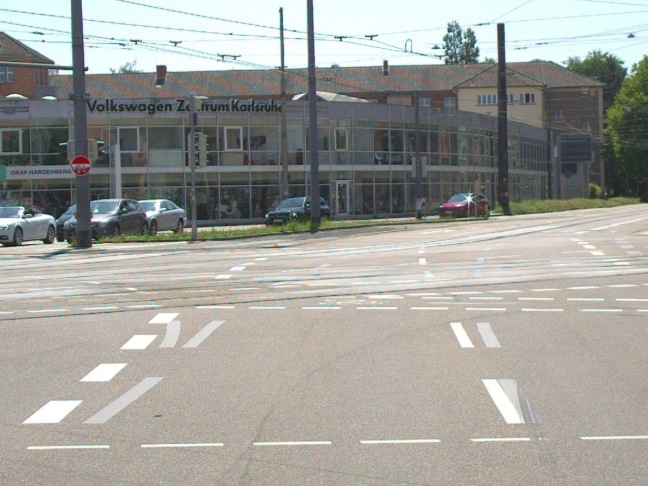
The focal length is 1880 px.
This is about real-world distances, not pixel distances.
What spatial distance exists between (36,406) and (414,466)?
405 cm

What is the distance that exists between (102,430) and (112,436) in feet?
1.30

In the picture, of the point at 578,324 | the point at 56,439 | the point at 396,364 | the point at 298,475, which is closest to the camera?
the point at 298,475

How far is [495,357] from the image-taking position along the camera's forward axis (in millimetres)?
17916

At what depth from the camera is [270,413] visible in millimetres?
13567

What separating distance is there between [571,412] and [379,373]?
3.18m

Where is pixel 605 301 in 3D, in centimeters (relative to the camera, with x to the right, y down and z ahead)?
(377, 78, 2513)

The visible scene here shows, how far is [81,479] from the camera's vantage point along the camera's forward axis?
408 inches

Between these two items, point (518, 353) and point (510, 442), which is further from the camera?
point (518, 353)

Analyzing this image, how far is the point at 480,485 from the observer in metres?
10.3

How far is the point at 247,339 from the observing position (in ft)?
64.5

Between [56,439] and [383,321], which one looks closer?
[56,439]

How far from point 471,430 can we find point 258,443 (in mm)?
1553

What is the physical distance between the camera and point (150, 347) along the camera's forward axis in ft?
62.3

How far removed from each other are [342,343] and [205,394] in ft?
15.1

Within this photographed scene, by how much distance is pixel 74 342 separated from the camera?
1951 centimetres

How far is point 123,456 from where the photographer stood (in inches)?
451

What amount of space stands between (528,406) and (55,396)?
3.73 metres

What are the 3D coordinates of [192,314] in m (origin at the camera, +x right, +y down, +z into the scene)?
(-1.62, 0.87, 23.01)

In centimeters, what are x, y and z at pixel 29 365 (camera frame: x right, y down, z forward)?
(-272, 112, 1733)

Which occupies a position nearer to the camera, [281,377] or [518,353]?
[281,377]

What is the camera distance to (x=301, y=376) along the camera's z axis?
53.6 feet

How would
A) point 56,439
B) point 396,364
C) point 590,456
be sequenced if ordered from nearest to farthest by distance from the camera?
point 590,456 < point 56,439 < point 396,364
